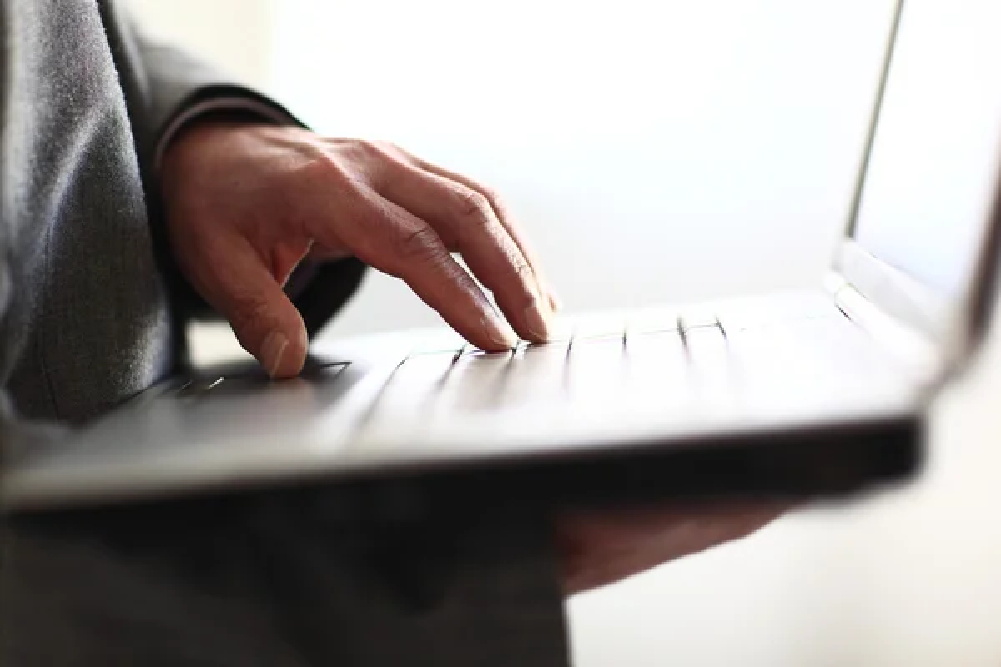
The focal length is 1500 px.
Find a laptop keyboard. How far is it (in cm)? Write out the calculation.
Pixel: (628, 371)
Endpoints: (377, 401), (863, 341)
Size in pixels = √((863 - 377)² + (401 - 341)²) = 490 px
Physical size ≈ 13.0 cm
Distance from the camera = focal length · physical size / size in pixels = 1500 · 13.0 / 490 = 39.8 cm
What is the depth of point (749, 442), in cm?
31.1
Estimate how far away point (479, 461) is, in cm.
31.4
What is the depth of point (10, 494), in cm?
31.3
